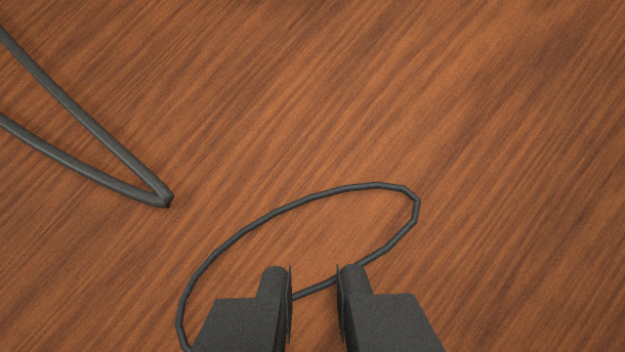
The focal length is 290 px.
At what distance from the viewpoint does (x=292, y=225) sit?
0.478ft

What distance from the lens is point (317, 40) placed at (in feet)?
0.558

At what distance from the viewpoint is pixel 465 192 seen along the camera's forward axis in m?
0.143

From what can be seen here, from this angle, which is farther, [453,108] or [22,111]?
[22,111]

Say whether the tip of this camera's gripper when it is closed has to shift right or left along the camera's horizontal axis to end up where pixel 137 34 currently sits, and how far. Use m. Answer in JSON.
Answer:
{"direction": "left", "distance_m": 0.111}

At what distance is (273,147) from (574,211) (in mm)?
149

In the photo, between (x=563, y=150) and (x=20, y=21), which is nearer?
(x=563, y=150)

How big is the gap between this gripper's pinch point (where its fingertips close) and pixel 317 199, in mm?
41

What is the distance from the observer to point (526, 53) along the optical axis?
15.7 cm

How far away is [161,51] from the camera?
17.7cm

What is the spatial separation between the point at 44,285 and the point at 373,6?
0.773ft

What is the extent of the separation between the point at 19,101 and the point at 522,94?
0.955 feet

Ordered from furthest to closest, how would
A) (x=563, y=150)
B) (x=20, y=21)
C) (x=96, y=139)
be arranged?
(x=20, y=21) → (x=96, y=139) → (x=563, y=150)

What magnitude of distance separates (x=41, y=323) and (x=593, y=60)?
0.314m

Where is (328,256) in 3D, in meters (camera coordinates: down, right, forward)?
(0.039, 0.008, 0.141)

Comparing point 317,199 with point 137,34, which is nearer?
point 317,199

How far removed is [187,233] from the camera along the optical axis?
149mm

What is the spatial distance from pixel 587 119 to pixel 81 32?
0.972 feet

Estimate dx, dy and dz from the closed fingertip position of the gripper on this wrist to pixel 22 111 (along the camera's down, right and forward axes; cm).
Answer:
(-8.7, -17.6, 4.7)

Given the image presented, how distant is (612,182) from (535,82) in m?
0.060

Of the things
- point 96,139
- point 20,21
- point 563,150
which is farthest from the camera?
point 20,21

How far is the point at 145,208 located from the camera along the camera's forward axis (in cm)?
15.4

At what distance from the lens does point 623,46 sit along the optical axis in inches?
6.04

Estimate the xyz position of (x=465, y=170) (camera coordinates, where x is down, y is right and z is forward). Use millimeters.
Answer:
(-3, 77, 145)

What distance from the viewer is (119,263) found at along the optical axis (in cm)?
14.9

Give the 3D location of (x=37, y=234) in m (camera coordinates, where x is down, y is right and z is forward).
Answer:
(0.031, -0.148, 0.156)
